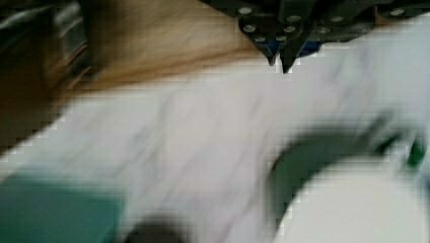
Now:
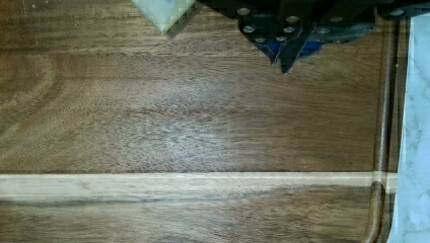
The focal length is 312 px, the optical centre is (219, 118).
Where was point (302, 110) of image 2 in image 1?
out of view
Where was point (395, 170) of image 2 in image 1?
out of view
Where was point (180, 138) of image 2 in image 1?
out of view
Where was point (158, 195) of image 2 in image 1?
out of view
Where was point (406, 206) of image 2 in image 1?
out of view
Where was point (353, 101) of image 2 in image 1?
out of view
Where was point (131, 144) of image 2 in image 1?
out of view
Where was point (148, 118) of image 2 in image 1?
out of view
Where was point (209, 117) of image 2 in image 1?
out of view
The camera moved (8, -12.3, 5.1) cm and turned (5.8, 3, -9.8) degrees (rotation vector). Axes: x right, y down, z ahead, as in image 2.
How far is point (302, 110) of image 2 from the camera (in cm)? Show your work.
In image 1: out of view, so can't triangulate
Estimated depth ≈ 19.5 cm
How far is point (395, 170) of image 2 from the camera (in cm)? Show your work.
In image 1: out of view, so can't triangulate
Estimated depth ≈ 20.9 cm
